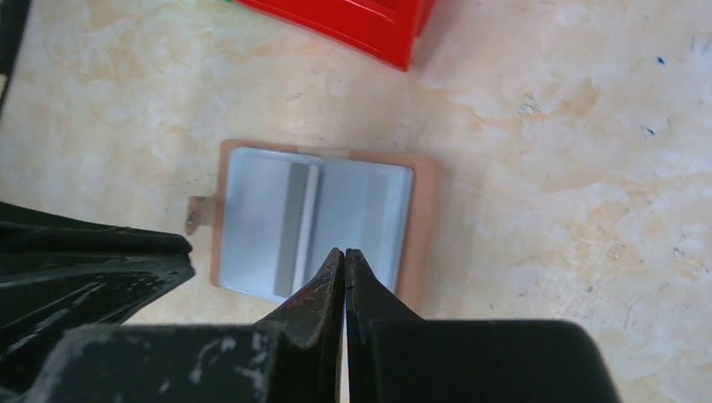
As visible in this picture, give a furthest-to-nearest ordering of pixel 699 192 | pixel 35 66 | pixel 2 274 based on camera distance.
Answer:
pixel 35 66
pixel 699 192
pixel 2 274

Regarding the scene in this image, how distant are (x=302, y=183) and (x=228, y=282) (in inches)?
3.63

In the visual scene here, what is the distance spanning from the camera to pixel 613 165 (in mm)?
185

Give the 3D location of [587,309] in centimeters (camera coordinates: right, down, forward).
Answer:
(12.2, 5.7, 19.1)

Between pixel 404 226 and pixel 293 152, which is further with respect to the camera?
pixel 293 152

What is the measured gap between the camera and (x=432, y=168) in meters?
0.214

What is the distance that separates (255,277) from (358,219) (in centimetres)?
8.4

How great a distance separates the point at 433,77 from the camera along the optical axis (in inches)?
8.36

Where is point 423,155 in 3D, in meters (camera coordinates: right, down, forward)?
(0.040, -0.027, 0.216)

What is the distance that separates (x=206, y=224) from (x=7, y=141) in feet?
0.753

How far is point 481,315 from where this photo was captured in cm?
20.8

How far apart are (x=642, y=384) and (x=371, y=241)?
6.17 inches

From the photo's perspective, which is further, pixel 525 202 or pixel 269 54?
pixel 269 54

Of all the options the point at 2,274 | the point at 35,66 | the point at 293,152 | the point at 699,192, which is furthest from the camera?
the point at 35,66

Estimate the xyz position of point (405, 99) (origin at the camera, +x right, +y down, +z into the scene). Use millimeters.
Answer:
(29, -60, 218)

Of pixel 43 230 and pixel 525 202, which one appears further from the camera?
pixel 525 202

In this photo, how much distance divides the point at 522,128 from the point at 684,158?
0.075 meters

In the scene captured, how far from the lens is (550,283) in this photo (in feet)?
0.644

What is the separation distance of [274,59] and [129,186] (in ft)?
0.507

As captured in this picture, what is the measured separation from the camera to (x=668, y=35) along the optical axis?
0.579 feet

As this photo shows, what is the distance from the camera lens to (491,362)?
32 millimetres

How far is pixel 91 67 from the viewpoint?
296mm

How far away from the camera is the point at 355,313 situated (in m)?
0.082
